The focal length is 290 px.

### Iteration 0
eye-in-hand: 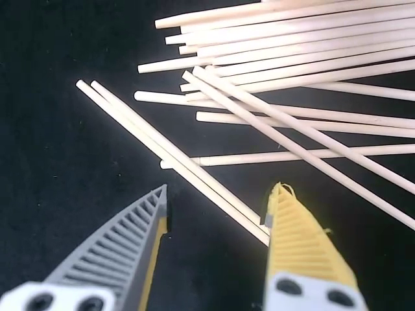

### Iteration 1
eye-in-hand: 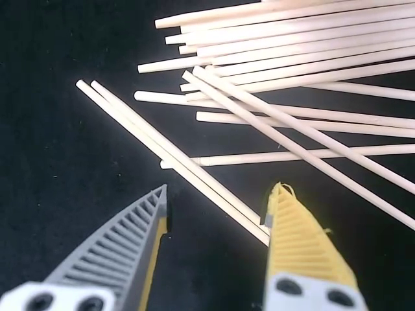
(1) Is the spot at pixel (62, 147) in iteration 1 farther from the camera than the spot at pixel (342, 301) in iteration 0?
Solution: yes
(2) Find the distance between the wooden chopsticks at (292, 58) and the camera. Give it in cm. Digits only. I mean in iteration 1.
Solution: 17.5
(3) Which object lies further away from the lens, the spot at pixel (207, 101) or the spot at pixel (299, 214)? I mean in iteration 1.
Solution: spot at pixel (207, 101)
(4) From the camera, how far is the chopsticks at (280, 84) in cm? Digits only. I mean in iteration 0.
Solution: 17.7
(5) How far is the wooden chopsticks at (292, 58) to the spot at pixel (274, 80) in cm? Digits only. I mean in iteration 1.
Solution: 1.6
